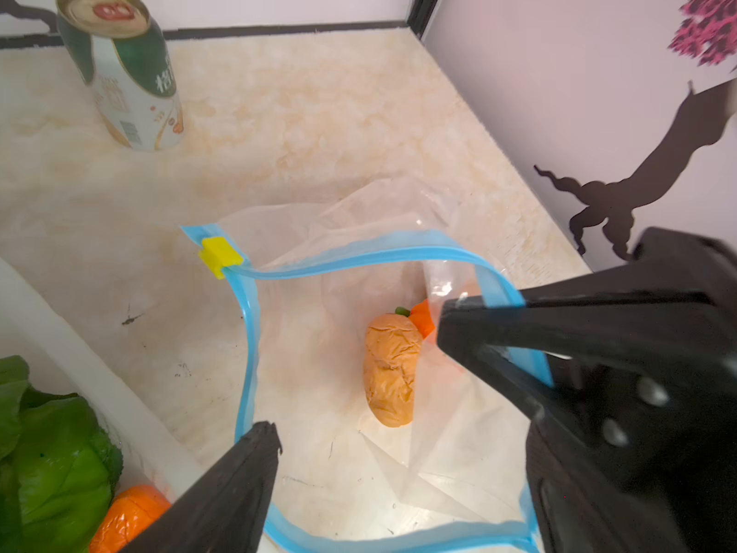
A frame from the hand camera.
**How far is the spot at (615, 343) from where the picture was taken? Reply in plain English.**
The spot at (615, 343) lies at roughly 81 mm from the camera.

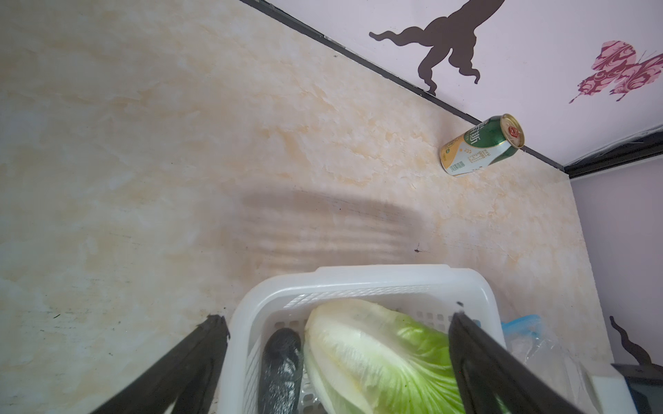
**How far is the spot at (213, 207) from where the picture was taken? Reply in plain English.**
The spot at (213, 207) lies at roughly 256 mm from the camera.

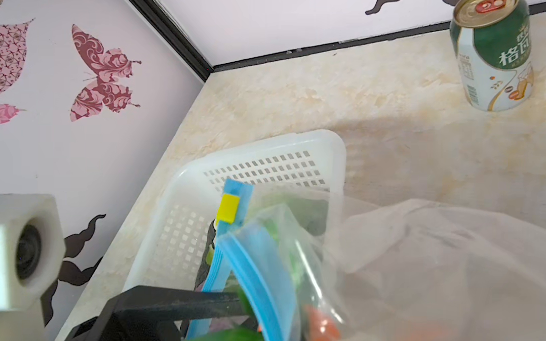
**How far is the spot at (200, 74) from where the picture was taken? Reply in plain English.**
The spot at (200, 74) lies at roughly 849 mm from the camera.

